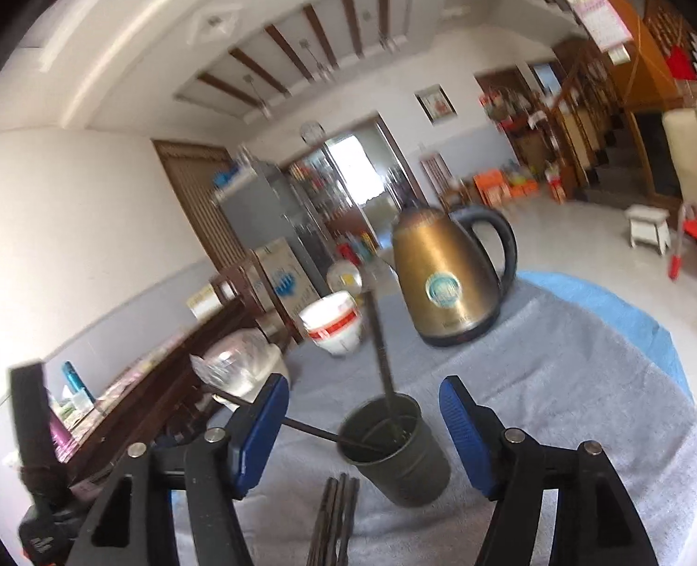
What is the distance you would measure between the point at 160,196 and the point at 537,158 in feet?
16.094

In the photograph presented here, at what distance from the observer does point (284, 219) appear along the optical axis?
116.10 inches

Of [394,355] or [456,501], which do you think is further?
[394,355]

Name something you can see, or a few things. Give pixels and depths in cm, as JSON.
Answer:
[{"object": "cup", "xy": [398, 453], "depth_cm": 18.6}, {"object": "chopsticks", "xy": [335, 528], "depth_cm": 21.7}]

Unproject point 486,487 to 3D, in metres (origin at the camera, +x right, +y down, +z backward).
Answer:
(0.040, 0.059, -0.061)

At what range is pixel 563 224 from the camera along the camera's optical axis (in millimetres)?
1959

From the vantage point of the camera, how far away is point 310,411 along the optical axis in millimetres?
465

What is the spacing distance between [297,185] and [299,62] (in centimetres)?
200.9

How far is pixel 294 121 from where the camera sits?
419.4 centimetres

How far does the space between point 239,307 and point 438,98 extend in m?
4.559

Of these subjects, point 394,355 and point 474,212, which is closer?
point 474,212

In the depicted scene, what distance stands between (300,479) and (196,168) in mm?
3458

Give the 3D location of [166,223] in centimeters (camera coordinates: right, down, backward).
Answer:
(-160.6, -54.4, -212.4)

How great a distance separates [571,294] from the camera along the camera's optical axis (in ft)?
1.128

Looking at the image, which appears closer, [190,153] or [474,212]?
[474,212]

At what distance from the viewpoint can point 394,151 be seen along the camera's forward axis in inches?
167.56

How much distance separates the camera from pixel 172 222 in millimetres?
2200

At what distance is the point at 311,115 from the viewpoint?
13.600ft
